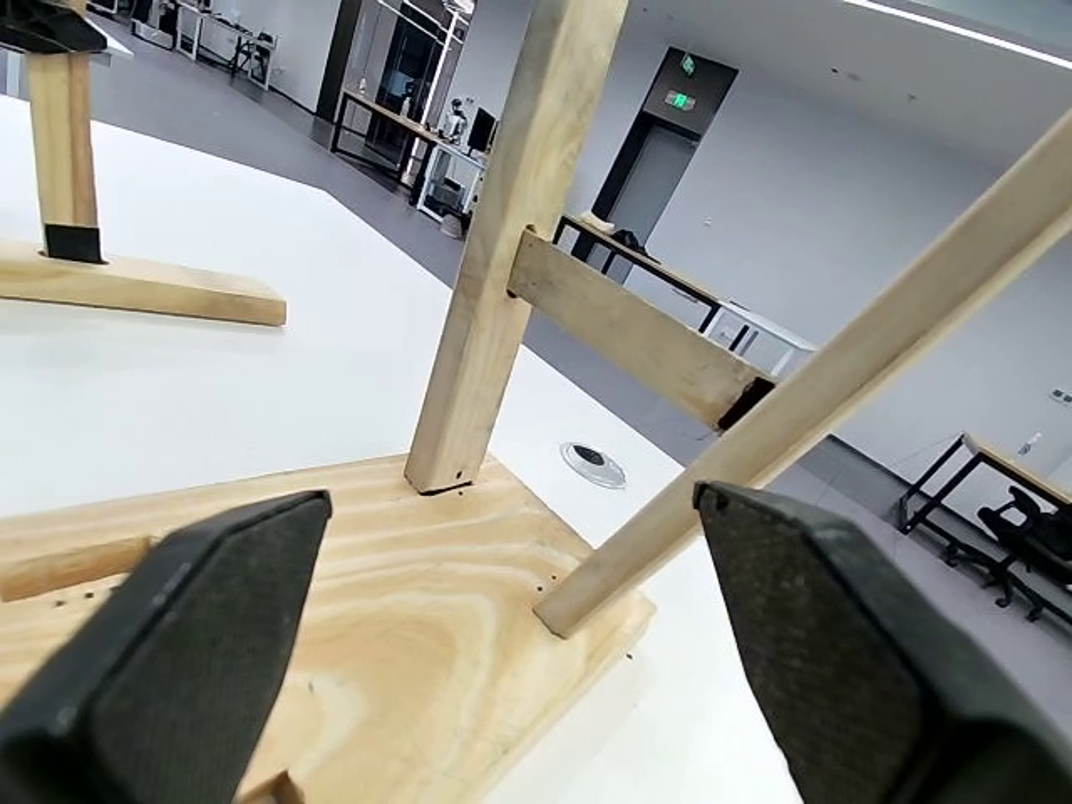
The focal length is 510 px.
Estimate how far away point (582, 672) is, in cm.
17.7
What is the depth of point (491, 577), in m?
0.198
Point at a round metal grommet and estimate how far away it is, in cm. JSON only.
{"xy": [593, 464], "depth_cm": 38.8}
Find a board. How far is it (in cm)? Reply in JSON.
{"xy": [426, 677], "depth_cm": 15.3}
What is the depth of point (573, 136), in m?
0.179
